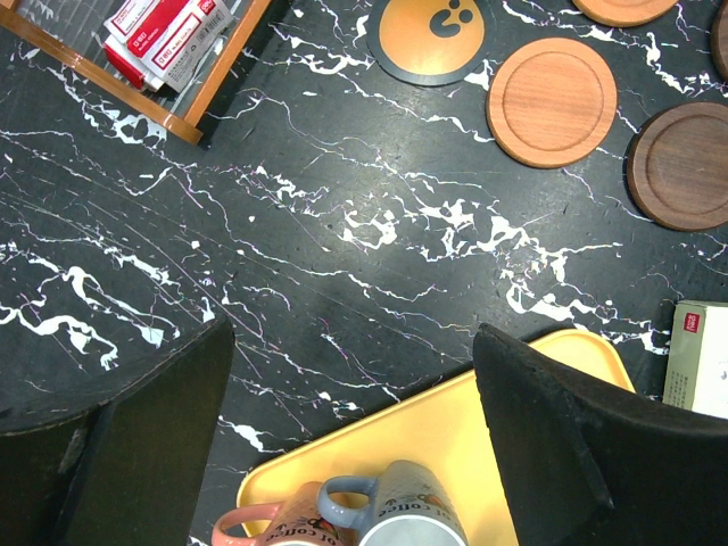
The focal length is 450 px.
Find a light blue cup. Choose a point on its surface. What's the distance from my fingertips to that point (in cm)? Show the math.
Where the fingertips would meet: pixel (350, 332), depth ~ 14.9 cm
Light blue cup: pixel (407, 512), depth ~ 25.6 cm
Ahead = object depth - fingertip depth = 25.6 - 14.9 = 10.7 cm
Right of the fingertips ~ 3.2 cm
Down from the fingertips ~ 11.8 cm
Total distance = sqrt(ahead**2 + right**2 + down**2) = sqrt(10.7**2 + 3.2**2 + 11.8**2) = 16.2 cm
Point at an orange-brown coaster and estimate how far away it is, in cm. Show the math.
Pixel: (552, 97)
Edges: (505, 150), (599, 56)
Apparent size = sqrt((599 - 505)**2 + (150 - 56)**2) = 133 px
Physical size ~ 9.1 cm
Distance = focal length * physical size / apparent size = 450 * 9.1 / 133 = 30.8 cm
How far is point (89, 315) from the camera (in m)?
0.35
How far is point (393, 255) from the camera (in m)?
0.33
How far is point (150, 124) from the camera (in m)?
0.34
